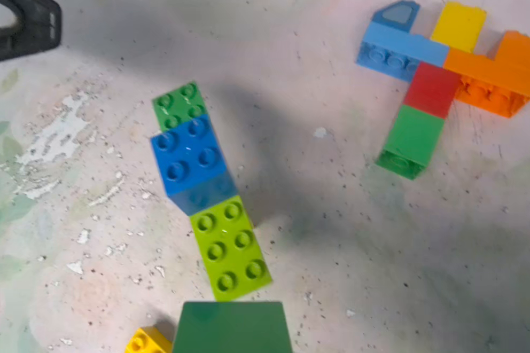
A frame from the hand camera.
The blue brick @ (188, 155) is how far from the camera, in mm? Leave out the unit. 180
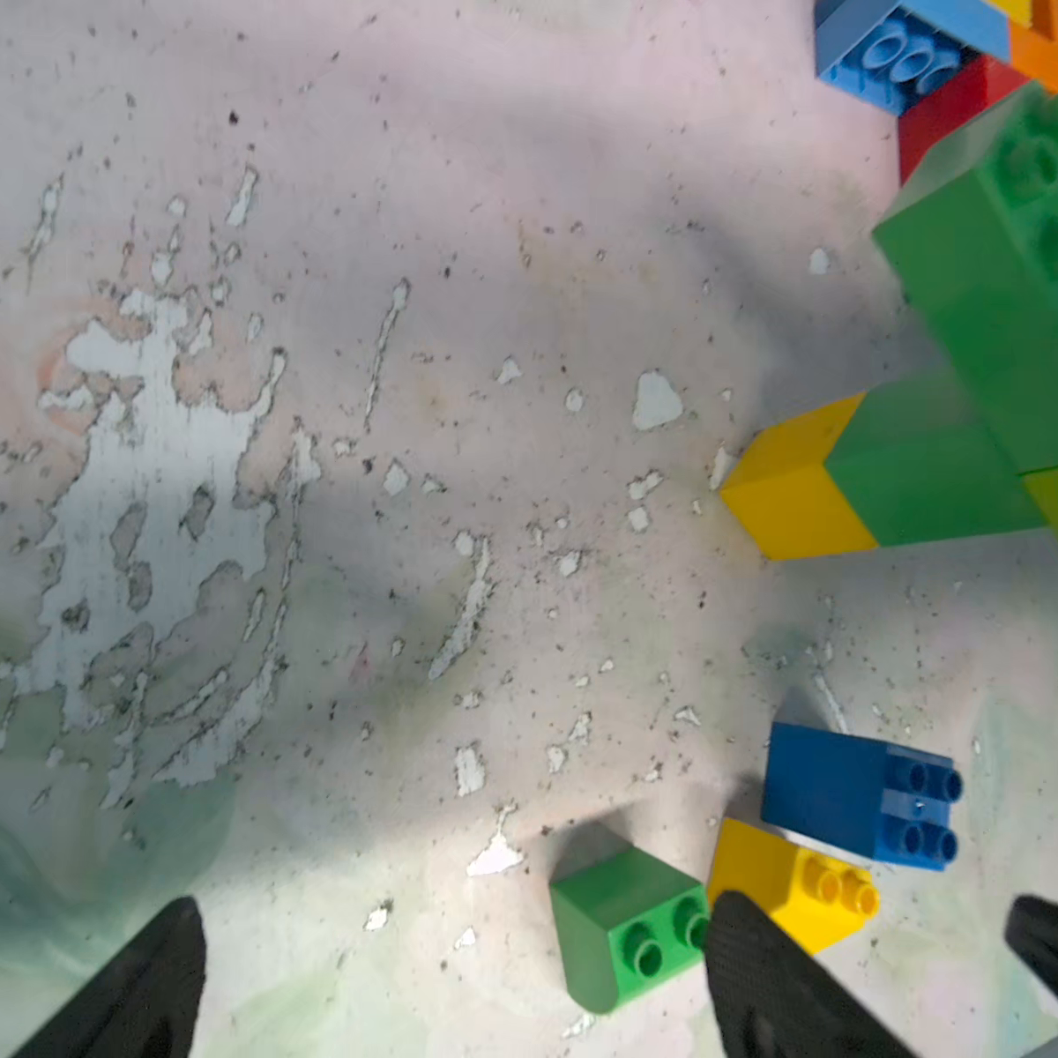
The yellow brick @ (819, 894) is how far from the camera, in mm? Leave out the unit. 159
